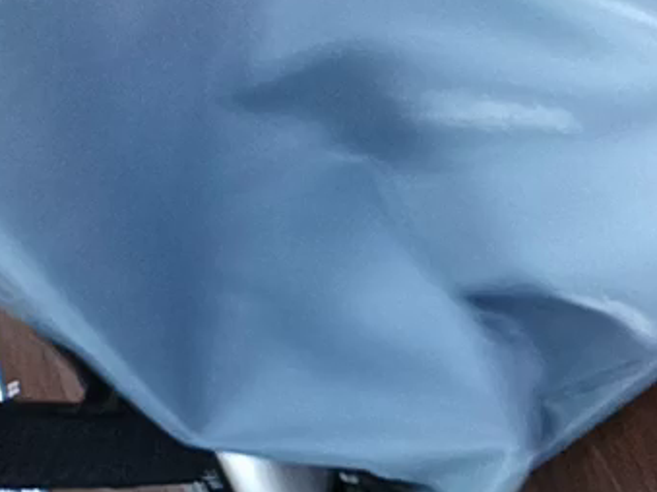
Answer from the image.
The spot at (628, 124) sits 90 mm from the camera.
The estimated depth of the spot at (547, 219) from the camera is 89 mm.
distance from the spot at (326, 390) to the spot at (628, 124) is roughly 59 mm
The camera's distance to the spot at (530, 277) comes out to 86 mm.
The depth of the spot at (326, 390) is 78 mm.
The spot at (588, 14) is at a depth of 92 mm.
